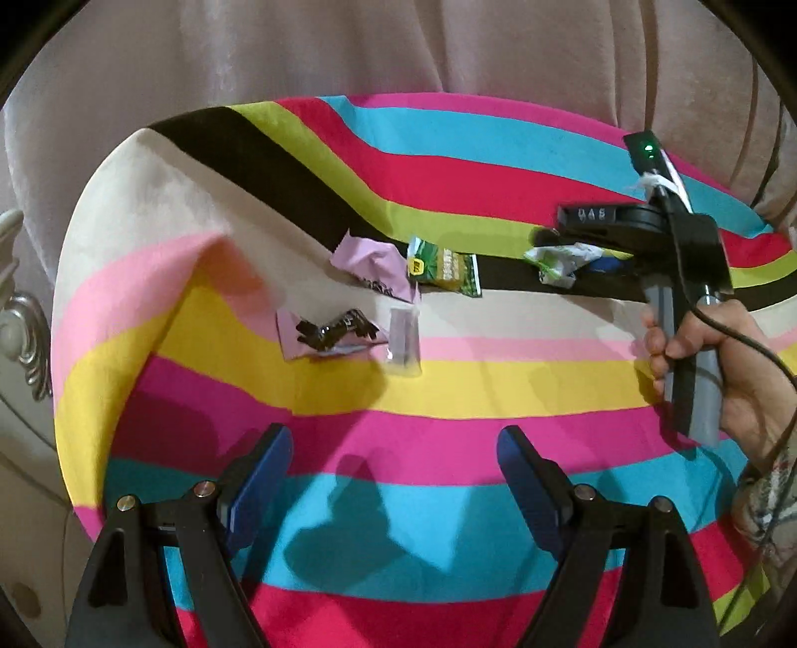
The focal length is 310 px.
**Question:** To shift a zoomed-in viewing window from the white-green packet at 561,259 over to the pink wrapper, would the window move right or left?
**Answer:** left

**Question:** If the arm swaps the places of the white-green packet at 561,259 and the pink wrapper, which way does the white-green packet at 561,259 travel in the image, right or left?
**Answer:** left

